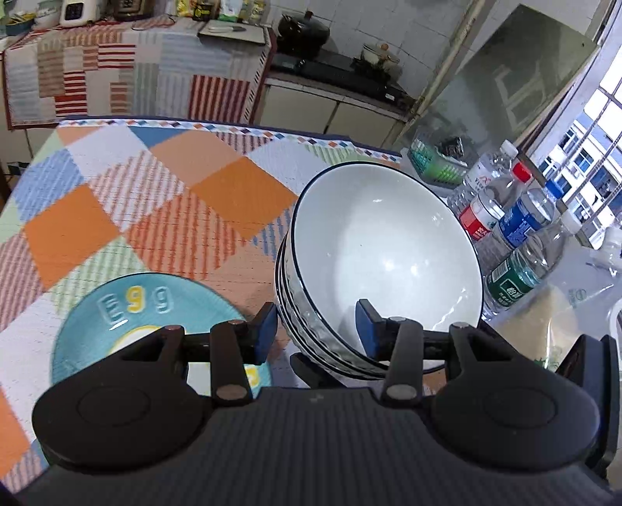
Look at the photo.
distance camera the patchwork tablecloth located at (156, 202)
Answer: Estimated at 13.8 in.
Is pixel (425, 76) further away from the camera than pixel (285, 174)? Answer yes or no.
Answer: Yes.
What depth does the camera see pixel (146, 140) at?
Answer: Depth: 16.3 in.
camera to pixel (304, 433) distance pls
Answer: I'd say 1.9 in.
For pixel (224, 373) and pixel (474, 206), which is farther from the camera?
Answer: Pixel (474, 206) sits farther back.
How far does pixel (285, 174) sit from the patchwork tablecloth located at (156, 202)?
Answer: approx 8.4 in
Let me know the depth of pixel (296, 180).
Answer: Looks like 18.5 in.
